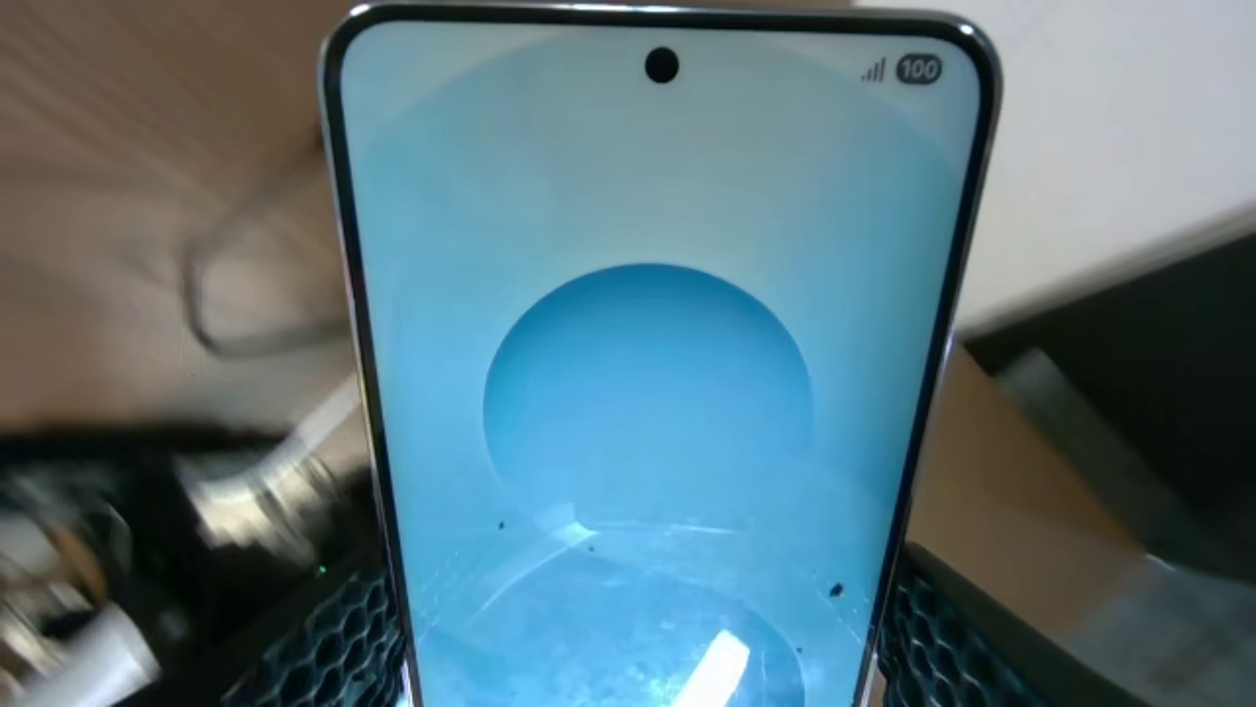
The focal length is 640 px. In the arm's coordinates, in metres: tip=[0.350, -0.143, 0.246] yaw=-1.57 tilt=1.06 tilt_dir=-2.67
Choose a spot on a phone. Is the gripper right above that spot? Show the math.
Phone: pixel (660, 187)
Where the gripper would land: (626, 580)
Error right in the picture: about 0.031 m
Error up in the picture: about 0.038 m
Picture right, in the arm's axes = (cos(yaw), sin(yaw)) = (cos(-1.57), sin(-1.57)) = (0.001, -1.000)
Picture up, in the arm's axes = (-sin(yaw), cos(yaw)) = (1.000, 0.001)
Move = error right * picture right + error up * picture up = 0.031 * (0.001, -1.000) + 0.038 * (1.000, 0.001) = (0.038, -0.031) m
Target = tip + move = (0.350, -0.143) + (0.038, -0.031) = (0.388, -0.174) m
Distance to move = sqrt(0.038^2 + (-0.031)^2) = 0.049 m
Lined up (within 0.02 m)? 0.049 >= 0.02, so no
